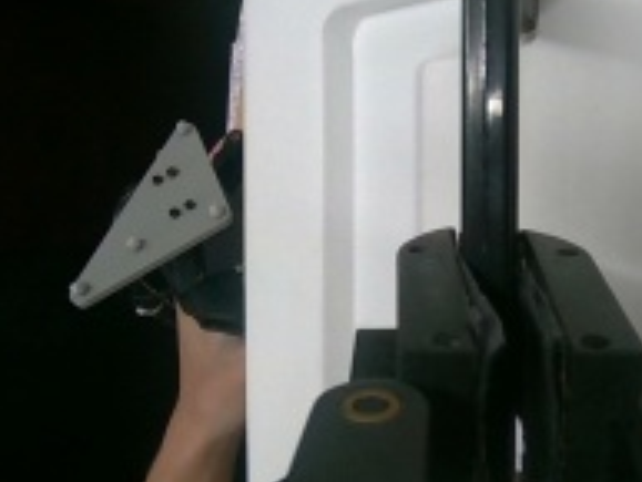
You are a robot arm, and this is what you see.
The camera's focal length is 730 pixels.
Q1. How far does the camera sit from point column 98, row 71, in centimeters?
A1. 111.9 cm

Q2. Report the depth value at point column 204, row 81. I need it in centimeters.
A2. 123.1 cm

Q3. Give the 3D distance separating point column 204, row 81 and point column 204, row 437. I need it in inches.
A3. 35.7 in

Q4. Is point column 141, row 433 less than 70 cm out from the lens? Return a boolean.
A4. false

